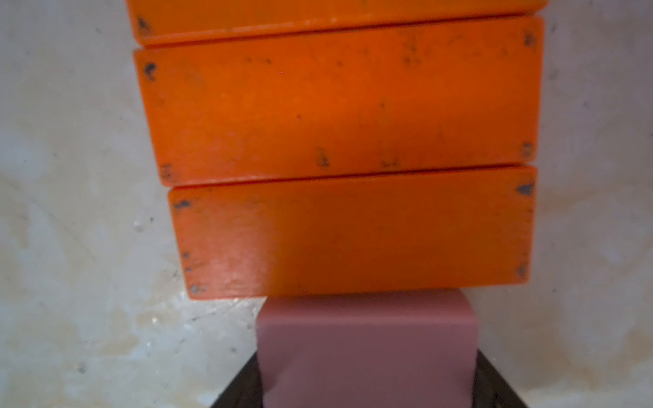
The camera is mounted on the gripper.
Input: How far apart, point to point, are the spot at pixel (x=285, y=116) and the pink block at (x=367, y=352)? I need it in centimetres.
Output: 6.1 cm.
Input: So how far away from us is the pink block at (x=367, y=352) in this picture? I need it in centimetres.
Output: 7.9 cm.
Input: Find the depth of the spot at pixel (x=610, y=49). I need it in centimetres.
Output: 7.0 cm.
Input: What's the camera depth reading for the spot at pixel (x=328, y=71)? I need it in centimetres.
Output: 6.6 cm.
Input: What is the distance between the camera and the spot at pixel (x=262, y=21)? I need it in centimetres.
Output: 6.5 cm.
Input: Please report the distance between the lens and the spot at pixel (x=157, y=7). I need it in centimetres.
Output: 6.8 cm.
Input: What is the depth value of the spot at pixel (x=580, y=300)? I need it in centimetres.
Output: 8.5 cm.
